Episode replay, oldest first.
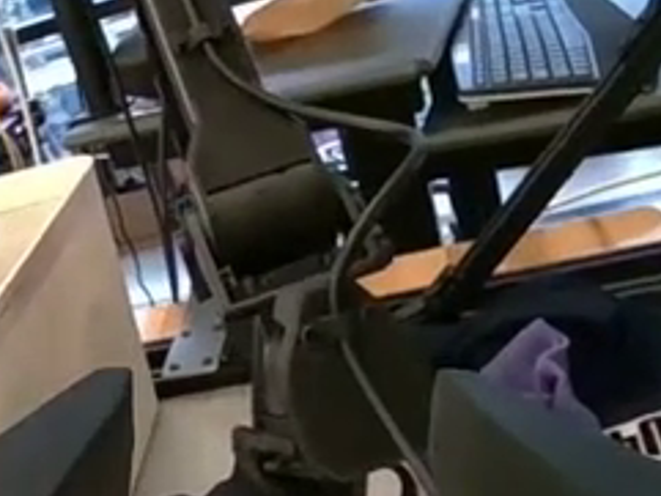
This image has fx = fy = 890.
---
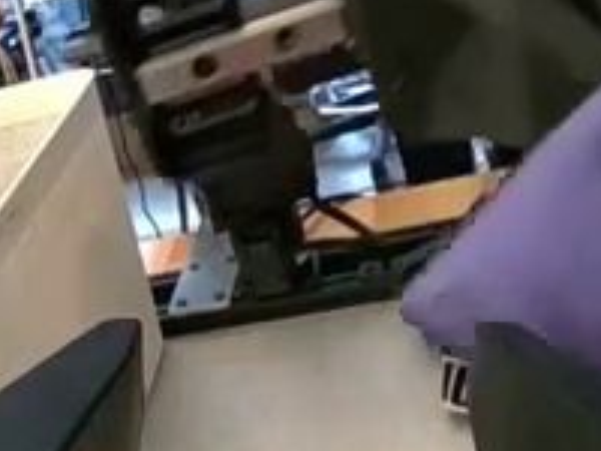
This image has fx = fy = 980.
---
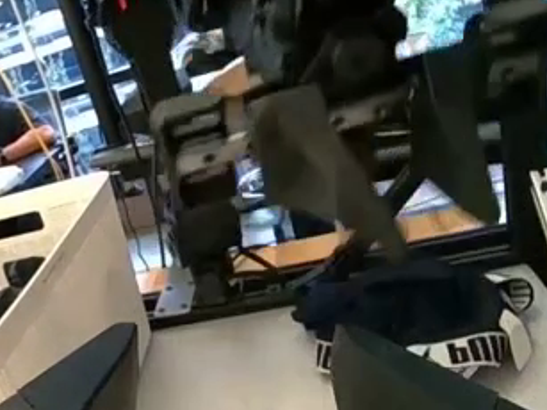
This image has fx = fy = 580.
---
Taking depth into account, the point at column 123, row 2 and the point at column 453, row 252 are 49cm apart.
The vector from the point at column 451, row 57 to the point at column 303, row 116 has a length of 7cm.
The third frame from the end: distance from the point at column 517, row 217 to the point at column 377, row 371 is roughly 34cm
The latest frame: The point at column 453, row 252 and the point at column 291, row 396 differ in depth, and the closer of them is the point at column 291, row 396.
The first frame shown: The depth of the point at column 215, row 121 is 43cm.
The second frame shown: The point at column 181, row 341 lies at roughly 76cm from the camera.
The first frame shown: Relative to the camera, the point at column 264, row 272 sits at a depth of 42cm.
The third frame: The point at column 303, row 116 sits 26cm from the camera.
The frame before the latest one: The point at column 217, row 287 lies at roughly 78cm from the camera.
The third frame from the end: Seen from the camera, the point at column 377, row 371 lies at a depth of 35cm.
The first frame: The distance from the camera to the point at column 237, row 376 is 75cm.
